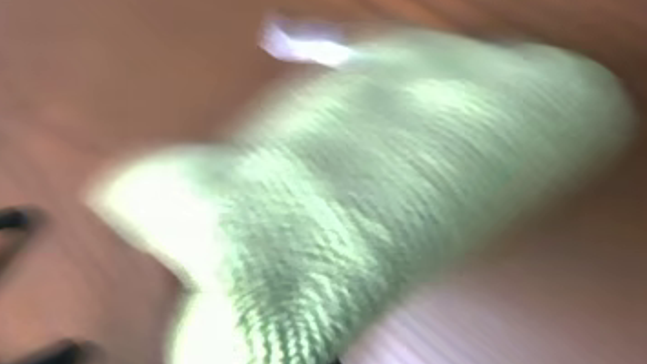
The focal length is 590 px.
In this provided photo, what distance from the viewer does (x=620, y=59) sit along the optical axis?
0.292 metres

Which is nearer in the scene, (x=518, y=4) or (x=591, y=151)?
(x=591, y=151)

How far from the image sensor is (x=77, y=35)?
0.495 m

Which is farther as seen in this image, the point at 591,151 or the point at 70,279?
the point at 70,279

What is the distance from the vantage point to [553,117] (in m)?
0.278

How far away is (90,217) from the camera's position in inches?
17.55

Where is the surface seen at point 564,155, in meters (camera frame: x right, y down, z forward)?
(0.111, -0.012, 0.282)

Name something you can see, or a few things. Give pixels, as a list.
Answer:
- cloth (381, 192)

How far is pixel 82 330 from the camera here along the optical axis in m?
0.429

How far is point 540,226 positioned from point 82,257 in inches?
12.86

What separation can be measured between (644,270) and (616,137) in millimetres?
62

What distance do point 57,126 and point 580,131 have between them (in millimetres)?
400

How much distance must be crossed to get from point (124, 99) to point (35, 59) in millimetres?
135

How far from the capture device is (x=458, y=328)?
305mm

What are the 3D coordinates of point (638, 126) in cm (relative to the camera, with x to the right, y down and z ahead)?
(14.6, -2.6, 28.3)

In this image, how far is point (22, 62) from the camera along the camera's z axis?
1.728ft

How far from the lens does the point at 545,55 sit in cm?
30.4

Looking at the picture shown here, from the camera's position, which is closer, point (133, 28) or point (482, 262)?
point (482, 262)
